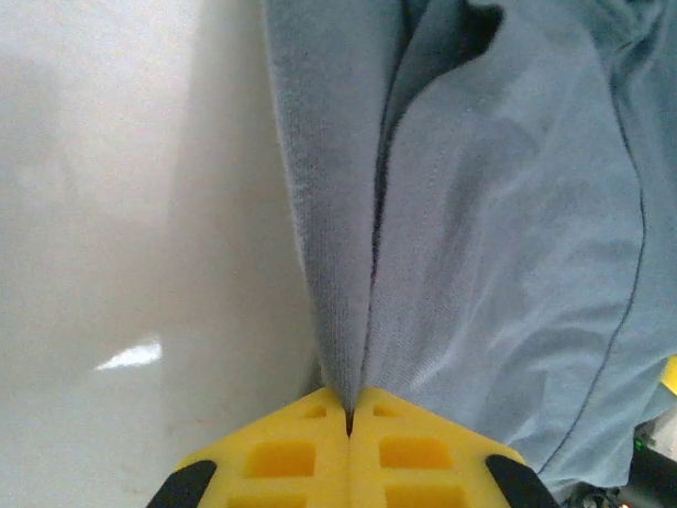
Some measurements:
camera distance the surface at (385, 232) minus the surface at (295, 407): 4.4 cm
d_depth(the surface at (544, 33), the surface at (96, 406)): 4.6 cm
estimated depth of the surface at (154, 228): 10.1 cm
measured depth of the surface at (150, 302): 10.4 cm
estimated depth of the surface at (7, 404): 9.1 cm
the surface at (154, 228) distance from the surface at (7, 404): 4.7 cm
